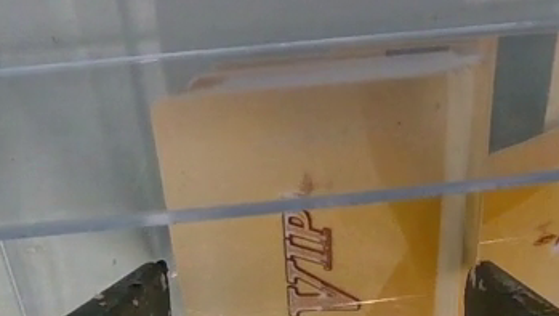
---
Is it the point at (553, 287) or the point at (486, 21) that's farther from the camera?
the point at (553, 287)
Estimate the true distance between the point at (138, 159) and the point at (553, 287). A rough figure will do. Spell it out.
one hundred five millimetres
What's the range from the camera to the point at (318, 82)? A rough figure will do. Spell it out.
one hundred twenty-five millimetres
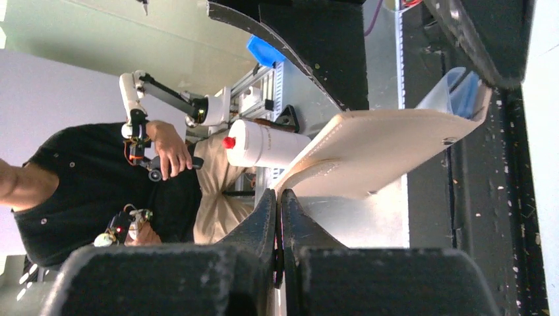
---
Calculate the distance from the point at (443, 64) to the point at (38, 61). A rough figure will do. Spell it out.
two thousand seventy-four millimetres
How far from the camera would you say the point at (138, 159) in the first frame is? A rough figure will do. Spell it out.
one hundred forty-six millimetres
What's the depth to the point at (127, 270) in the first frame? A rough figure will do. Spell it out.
one hundred fifty-seven millimetres
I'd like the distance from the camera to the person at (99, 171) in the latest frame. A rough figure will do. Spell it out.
eight hundred ninety-two millimetres
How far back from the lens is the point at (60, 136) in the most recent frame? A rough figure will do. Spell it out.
nine hundred twenty millimetres
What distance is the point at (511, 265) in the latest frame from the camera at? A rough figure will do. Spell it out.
two hundred ninety-one millimetres
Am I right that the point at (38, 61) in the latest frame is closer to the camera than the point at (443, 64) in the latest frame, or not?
no
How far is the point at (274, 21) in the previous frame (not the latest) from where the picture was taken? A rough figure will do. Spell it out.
one hundred thirty-six millimetres
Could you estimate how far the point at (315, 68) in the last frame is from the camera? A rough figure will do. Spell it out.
one hundred seventy-one millimetres
